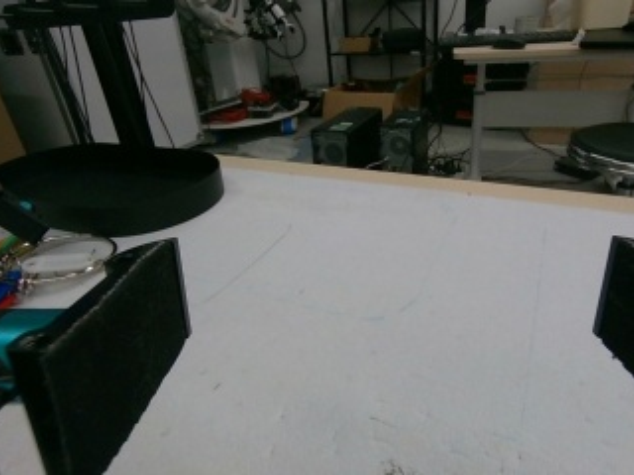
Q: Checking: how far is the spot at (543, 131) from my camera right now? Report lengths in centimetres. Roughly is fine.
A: 235 cm
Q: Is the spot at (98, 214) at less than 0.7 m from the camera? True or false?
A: True
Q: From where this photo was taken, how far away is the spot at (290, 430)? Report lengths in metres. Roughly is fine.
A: 0.20 m
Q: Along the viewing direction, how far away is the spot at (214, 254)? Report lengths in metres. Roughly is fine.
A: 0.36 m
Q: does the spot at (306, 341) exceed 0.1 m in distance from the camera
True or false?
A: True
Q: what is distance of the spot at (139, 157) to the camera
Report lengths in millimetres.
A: 550 mm
